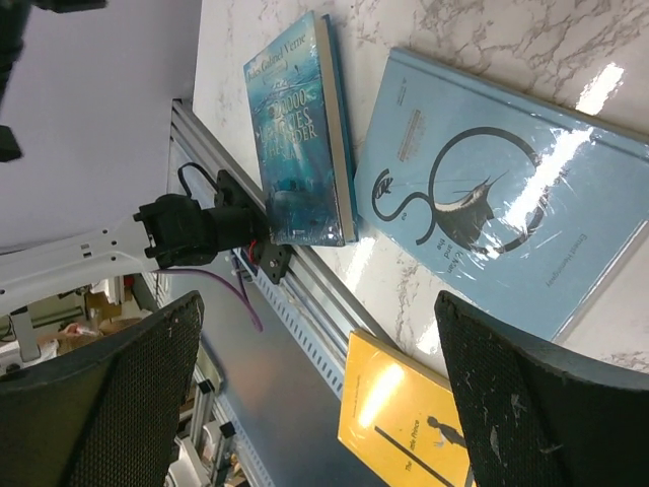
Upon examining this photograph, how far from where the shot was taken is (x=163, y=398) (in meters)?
0.112

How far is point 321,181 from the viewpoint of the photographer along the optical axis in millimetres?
386

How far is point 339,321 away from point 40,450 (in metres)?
0.411

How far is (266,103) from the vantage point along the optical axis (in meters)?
0.444

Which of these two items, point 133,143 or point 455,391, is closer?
point 455,391

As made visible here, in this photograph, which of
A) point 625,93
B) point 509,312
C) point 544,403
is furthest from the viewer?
point 509,312

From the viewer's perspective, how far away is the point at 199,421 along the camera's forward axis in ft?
3.035

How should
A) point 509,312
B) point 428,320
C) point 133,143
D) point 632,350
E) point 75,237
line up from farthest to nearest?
1. point 133,143
2. point 75,237
3. point 428,320
4. point 509,312
5. point 632,350

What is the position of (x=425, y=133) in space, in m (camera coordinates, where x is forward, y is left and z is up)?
(0.311, -0.081, 0.087)

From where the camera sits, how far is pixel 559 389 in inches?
2.78

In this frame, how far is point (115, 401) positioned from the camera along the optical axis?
8.7cm

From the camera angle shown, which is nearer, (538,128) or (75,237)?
(538,128)

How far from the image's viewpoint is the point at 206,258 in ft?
1.662

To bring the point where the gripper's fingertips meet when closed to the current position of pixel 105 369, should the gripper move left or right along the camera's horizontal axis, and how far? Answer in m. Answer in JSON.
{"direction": "left", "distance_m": 0.044}

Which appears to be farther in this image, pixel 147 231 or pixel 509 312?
pixel 147 231

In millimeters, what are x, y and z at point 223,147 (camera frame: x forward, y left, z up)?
(613, 153, 150)

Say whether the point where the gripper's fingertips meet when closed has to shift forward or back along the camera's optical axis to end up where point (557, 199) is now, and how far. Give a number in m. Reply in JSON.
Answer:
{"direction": "forward", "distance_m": 0.098}

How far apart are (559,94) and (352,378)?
32.9 cm

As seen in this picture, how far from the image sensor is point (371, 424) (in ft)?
1.392

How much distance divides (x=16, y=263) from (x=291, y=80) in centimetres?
34.7

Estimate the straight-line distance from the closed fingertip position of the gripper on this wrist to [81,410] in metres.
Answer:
0.087

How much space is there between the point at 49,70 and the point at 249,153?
332 mm

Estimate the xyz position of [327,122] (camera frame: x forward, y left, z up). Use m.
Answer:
(0.365, -0.004, 0.112)

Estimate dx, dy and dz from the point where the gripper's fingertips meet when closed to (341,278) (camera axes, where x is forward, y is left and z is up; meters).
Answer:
(0.303, -0.023, -0.018)

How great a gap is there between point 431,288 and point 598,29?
216 mm

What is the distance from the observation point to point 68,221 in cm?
74.8

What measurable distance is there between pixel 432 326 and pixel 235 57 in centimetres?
42.6
